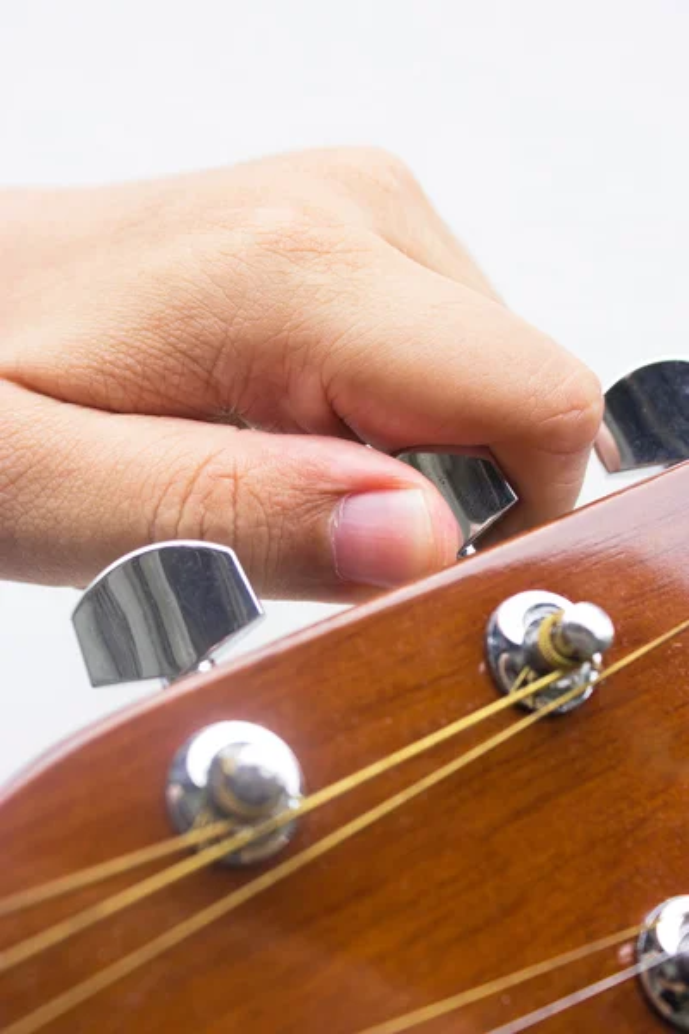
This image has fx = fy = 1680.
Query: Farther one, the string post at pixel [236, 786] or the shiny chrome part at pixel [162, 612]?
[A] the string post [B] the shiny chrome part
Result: [B]
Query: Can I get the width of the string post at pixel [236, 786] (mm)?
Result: 15 millimetres
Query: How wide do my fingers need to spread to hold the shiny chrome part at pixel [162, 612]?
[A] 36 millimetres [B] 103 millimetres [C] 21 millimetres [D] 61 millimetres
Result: [C]
